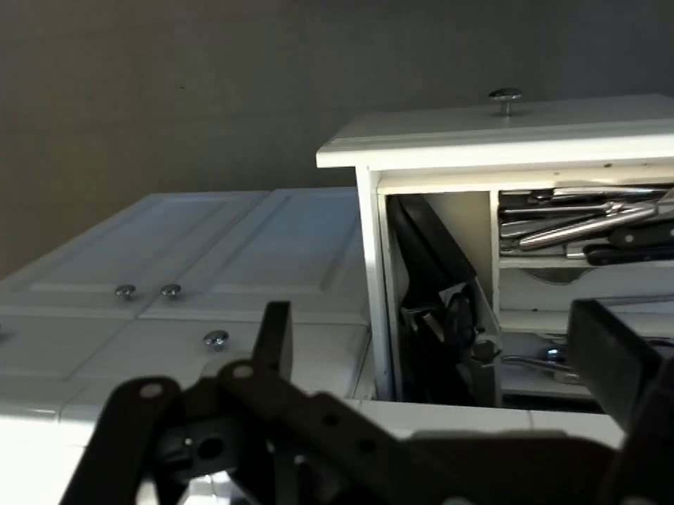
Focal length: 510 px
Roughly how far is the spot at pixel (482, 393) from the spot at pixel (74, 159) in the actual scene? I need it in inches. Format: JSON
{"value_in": 53.9}
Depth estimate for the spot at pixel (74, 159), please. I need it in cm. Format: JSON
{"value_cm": 148.9}
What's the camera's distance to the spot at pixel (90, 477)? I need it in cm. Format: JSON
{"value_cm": 8.4}
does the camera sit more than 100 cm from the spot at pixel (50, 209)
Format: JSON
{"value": true}
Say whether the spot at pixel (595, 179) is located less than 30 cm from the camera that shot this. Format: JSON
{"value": false}
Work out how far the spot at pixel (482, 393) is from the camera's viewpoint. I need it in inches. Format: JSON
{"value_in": 22.4}
